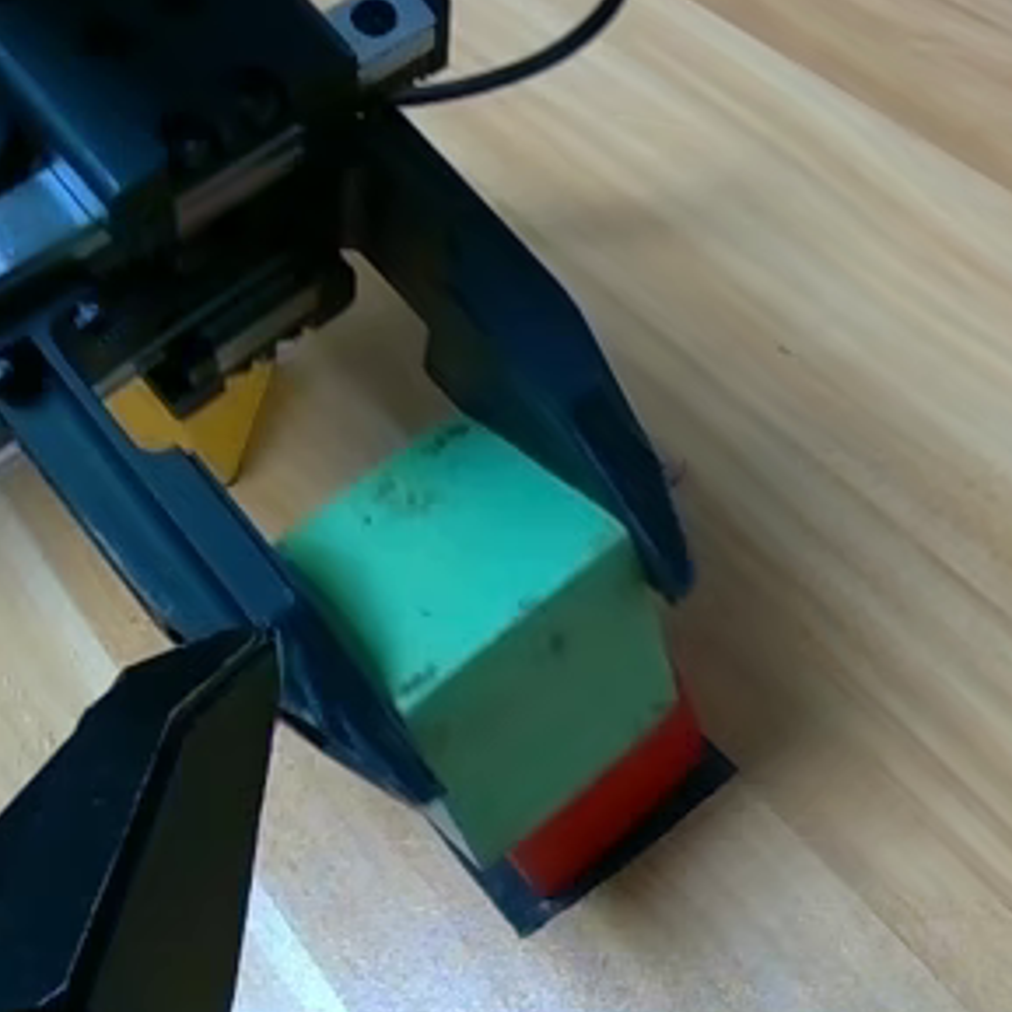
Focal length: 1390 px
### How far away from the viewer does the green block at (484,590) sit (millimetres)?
188 millimetres

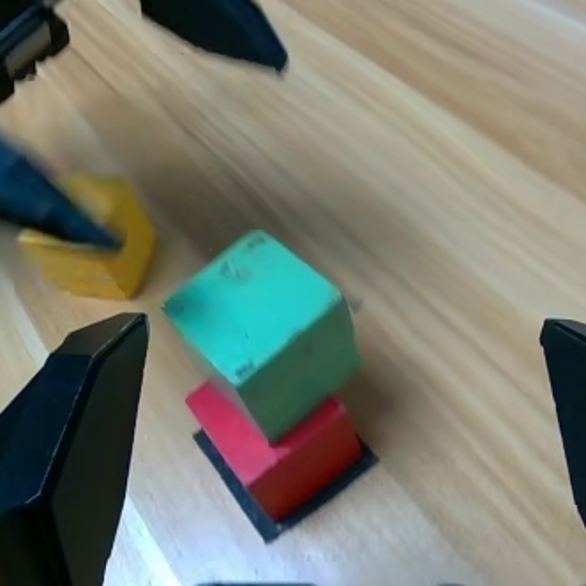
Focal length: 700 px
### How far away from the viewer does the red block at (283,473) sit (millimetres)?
222 millimetres

